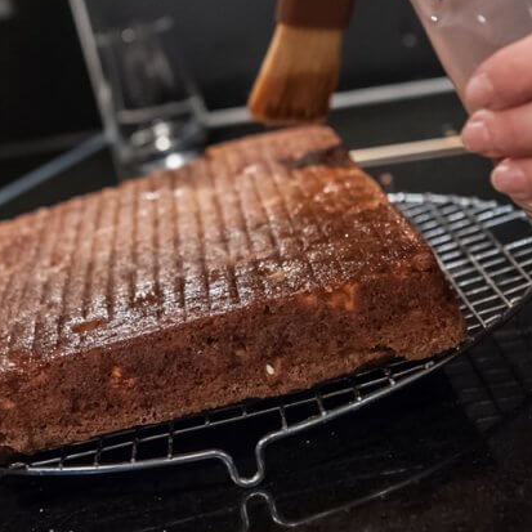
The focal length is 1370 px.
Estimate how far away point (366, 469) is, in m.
0.541
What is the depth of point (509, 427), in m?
0.547
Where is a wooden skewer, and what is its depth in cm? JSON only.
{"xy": [407, 151], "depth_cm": 86.4}
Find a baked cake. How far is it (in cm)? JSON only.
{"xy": [182, 300], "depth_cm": 56.2}
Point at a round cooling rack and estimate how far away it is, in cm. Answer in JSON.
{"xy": [219, 436], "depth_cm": 58.1}
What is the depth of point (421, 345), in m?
0.555
